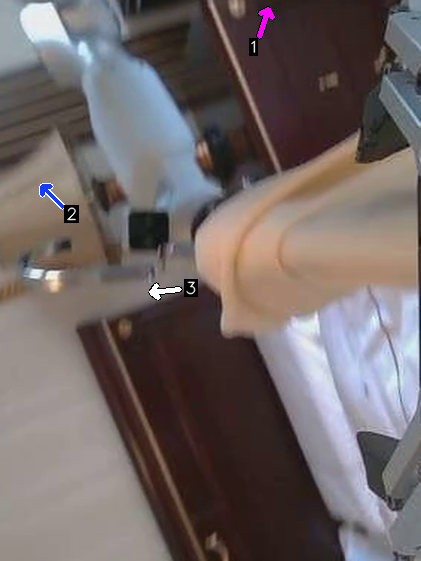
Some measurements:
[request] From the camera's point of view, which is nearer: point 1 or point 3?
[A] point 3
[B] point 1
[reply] [B] point 1
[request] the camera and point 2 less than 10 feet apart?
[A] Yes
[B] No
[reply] [A] Yes
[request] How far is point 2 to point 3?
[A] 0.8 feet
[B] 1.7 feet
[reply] [B] 1.7 feet
